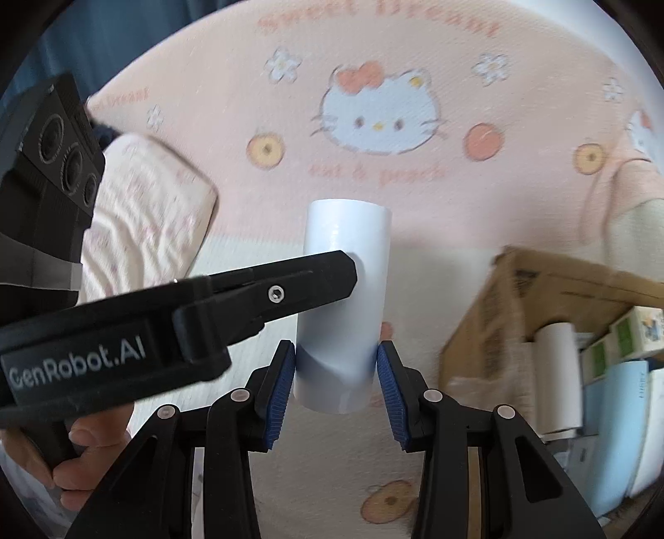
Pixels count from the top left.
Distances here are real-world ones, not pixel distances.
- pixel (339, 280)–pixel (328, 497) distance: 0.268 metres.
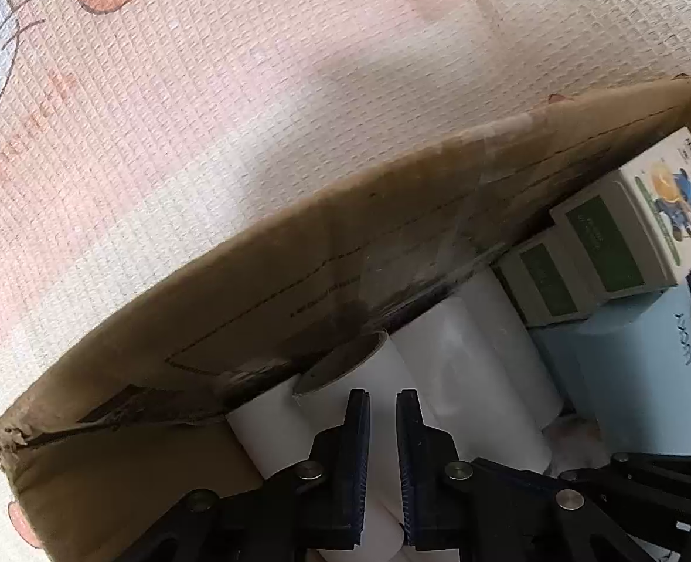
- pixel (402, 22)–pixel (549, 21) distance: 0.131 metres.
